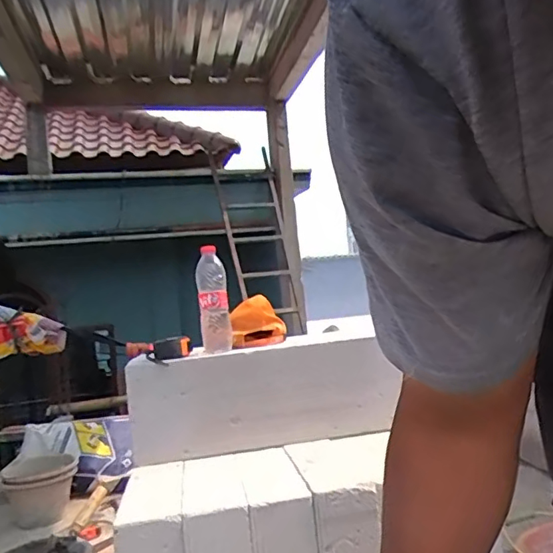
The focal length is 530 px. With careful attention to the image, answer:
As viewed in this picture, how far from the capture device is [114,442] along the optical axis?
2342 mm

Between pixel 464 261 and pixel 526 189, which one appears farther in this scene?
pixel 464 261

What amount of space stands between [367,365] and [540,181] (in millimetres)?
935

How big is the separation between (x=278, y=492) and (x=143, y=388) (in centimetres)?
34.3

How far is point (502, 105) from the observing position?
0.698 ft

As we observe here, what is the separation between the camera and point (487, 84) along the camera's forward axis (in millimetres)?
209

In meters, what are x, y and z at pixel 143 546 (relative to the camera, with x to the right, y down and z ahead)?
(-0.191, 0.390, 0.771)

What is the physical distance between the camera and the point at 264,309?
3.958ft

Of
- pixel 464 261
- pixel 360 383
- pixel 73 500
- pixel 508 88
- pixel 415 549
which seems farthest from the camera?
pixel 73 500

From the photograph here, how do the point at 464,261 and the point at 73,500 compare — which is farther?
the point at 73,500

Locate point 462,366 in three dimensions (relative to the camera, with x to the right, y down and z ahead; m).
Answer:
(0.112, 0.054, 0.322)

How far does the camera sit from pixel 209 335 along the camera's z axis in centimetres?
113.2

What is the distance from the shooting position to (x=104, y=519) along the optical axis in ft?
6.123

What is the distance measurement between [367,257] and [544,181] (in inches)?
4.45

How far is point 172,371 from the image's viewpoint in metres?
1.077

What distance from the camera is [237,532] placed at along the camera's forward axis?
0.787m

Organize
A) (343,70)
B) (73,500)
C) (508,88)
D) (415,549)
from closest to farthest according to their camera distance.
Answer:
1. (508,88)
2. (343,70)
3. (415,549)
4. (73,500)

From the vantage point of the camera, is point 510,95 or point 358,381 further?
point 358,381

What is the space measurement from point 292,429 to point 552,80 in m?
0.984

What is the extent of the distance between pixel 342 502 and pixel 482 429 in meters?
0.511

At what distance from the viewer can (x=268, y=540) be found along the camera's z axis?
80.0 cm

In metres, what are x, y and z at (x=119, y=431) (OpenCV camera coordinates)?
(-0.707, 0.698, 2.400)

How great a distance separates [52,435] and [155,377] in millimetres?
1476
